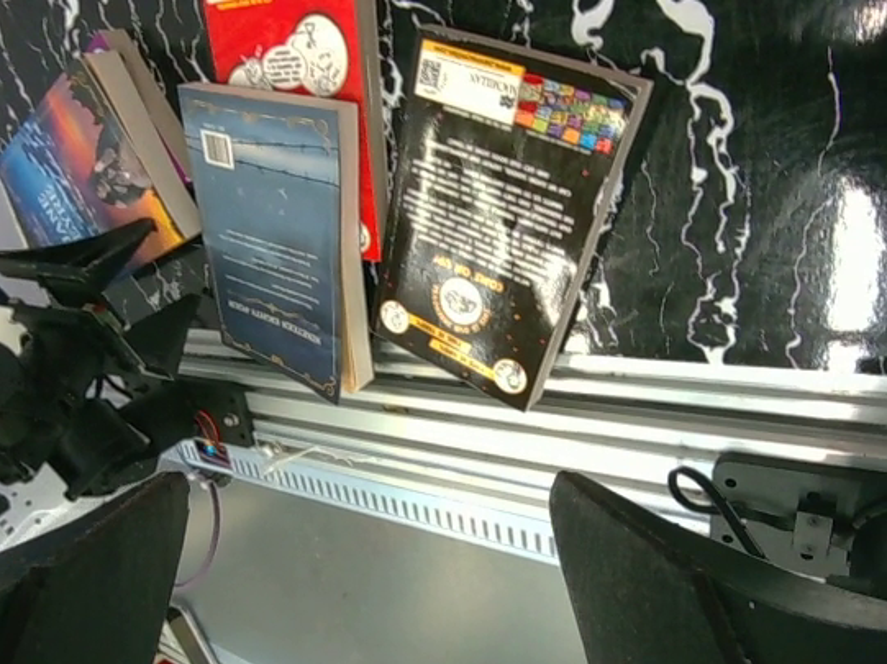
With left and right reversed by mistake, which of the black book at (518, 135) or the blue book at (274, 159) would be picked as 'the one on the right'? the blue book
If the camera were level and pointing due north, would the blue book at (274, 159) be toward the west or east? west
